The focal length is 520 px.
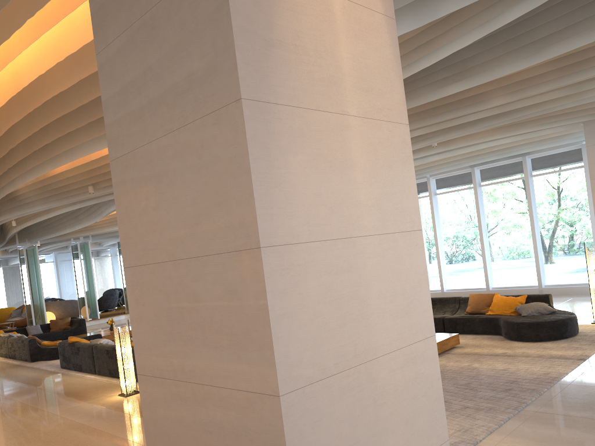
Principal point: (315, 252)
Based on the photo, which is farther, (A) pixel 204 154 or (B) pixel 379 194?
(B) pixel 379 194

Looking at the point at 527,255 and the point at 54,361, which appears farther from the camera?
the point at 527,255

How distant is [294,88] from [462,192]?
12679 mm

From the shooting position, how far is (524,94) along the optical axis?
22.2 ft

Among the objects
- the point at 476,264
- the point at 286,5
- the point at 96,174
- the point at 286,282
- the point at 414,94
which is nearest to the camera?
the point at 286,282

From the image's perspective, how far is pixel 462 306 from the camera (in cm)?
985

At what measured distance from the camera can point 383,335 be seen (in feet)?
8.80

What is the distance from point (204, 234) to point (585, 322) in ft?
27.8

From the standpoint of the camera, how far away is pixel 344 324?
2.47 meters

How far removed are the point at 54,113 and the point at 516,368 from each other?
21.2ft

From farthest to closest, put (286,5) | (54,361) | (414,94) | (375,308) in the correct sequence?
(54,361) → (414,94) → (375,308) → (286,5)

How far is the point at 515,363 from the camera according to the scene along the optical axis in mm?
6836

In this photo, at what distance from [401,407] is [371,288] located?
668mm

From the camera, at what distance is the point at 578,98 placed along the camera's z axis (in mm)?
7368

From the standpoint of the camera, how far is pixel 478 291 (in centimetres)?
1400

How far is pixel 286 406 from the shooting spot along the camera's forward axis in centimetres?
216

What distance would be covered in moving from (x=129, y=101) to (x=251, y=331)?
1.47 meters

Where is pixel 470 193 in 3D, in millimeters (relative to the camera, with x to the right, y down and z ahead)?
(4267, -1637, 14131)

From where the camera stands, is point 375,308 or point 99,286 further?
point 99,286

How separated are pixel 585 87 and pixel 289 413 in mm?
6630

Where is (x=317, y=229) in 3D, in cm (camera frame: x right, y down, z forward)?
(1, -11, 240)

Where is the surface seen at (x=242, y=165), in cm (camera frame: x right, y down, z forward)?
(-31, -37, 217)

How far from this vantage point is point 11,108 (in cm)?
628
